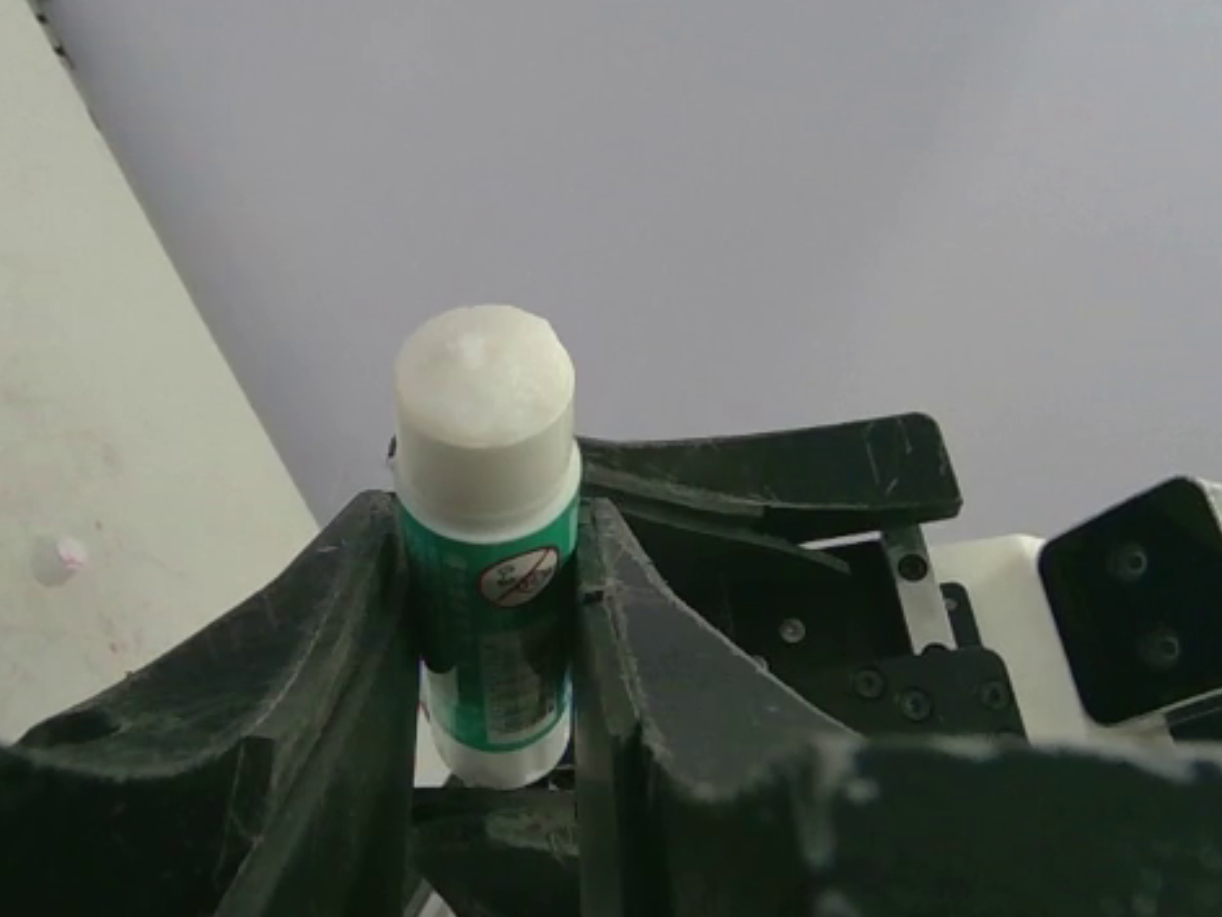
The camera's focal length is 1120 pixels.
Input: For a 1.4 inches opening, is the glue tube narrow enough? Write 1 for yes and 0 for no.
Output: 1
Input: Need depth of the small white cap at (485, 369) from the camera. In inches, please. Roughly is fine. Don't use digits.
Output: Four inches
